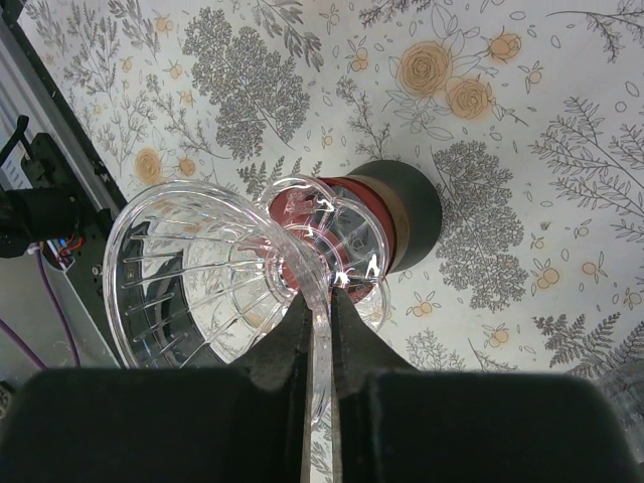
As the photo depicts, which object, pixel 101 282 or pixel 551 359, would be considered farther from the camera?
pixel 101 282

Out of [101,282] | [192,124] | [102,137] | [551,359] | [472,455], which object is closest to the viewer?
[472,455]

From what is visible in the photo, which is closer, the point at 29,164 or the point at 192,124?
the point at 192,124

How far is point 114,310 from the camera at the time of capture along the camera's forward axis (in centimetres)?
16.3

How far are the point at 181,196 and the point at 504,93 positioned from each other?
0.24m

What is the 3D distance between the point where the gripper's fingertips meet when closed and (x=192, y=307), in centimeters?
7.2

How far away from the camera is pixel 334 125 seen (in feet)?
1.09

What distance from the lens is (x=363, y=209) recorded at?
18.8 cm

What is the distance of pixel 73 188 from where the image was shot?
1.563 ft

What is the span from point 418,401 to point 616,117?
300mm

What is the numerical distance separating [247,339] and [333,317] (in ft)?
0.31

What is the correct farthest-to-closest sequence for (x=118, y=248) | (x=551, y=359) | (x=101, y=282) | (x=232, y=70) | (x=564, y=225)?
(x=101, y=282), (x=232, y=70), (x=551, y=359), (x=564, y=225), (x=118, y=248)

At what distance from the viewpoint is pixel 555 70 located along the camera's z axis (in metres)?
0.26

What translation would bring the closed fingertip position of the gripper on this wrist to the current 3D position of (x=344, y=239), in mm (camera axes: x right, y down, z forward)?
(11, -22, 39)

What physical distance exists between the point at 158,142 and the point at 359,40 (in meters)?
0.24

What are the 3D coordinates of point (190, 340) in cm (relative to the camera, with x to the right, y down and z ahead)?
(-6.4, 4.5, 18.7)

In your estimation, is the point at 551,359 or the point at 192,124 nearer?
the point at 551,359

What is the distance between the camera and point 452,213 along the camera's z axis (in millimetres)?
305

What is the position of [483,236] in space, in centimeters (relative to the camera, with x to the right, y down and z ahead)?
(12.0, -0.7, 29.9)

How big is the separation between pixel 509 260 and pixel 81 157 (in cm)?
48.7

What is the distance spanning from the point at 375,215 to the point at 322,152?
0.16 m

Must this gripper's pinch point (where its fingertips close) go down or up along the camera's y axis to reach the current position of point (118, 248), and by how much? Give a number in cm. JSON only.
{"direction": "up", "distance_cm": 1.8}

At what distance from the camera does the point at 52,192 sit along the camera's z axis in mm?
456

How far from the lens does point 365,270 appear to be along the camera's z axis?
19.0 centimetres

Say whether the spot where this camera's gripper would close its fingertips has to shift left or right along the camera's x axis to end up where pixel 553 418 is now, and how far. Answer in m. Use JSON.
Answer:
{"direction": "right", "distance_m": 0.019}

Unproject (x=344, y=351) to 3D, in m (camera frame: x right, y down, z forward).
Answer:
(0.004, 0.023, 0.085)

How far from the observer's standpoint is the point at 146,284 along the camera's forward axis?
16.9 cm
